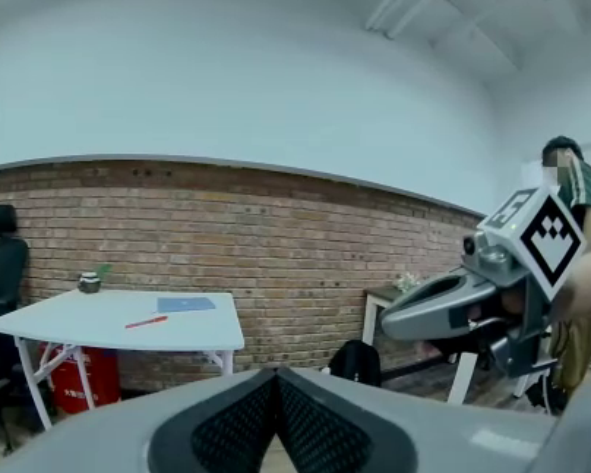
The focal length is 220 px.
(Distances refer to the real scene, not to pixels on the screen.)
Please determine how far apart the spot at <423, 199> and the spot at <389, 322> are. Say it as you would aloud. One hundred eighty-one centimetres
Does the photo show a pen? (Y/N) Y
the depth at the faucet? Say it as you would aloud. Faucet not found
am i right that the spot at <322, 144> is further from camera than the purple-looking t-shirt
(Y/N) Purple-looking t-shirt not visible
